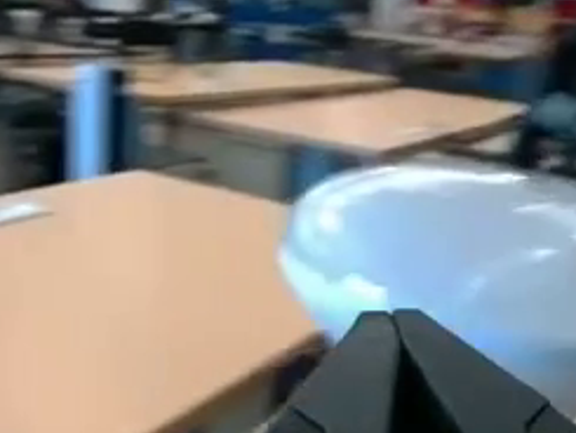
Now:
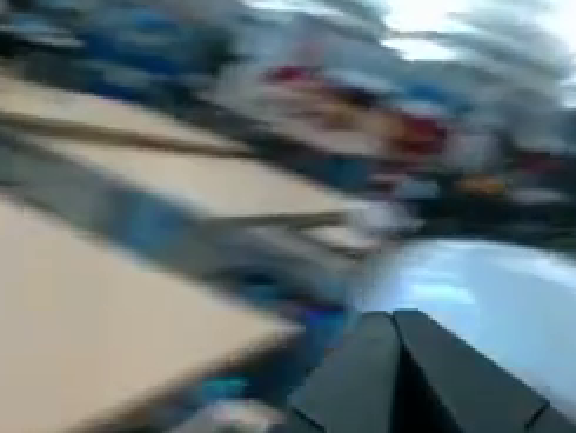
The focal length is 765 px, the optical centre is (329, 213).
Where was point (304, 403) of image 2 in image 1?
on the gripper
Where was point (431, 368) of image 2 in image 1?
on the gripper
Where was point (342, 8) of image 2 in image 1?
out of view
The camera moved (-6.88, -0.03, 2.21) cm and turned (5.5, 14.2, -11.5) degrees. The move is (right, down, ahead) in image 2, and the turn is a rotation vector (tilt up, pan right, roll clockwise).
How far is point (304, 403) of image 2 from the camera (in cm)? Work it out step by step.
Same point in image 1: it moves with the camera, so can't triangulate
Depth by eye ≈ 7.5 cm
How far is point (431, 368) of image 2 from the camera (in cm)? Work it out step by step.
Same point in image 1: it moves with the camera, so can't triangulate
Depth by eye ≈ 8.4 cm
